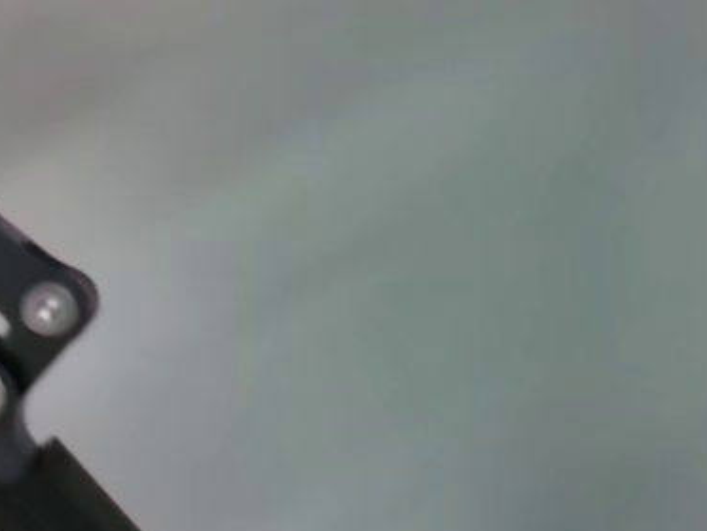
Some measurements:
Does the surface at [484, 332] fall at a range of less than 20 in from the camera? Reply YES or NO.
YES
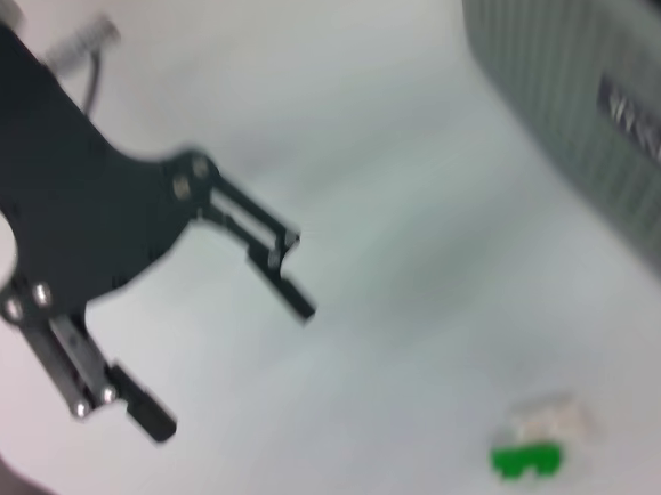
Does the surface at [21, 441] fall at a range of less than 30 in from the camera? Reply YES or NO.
YES
